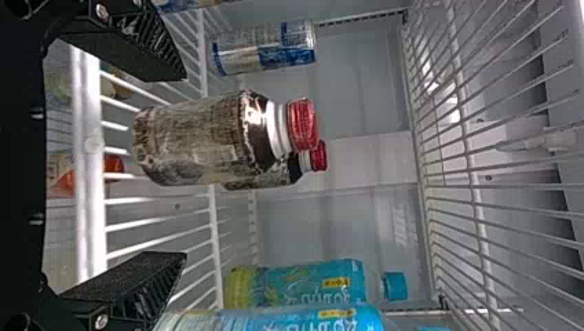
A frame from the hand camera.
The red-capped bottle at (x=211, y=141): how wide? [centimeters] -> ~6.0 cm.
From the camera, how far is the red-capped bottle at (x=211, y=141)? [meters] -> ~0.196 m.
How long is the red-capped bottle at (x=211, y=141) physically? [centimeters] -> ~12.8 cm.
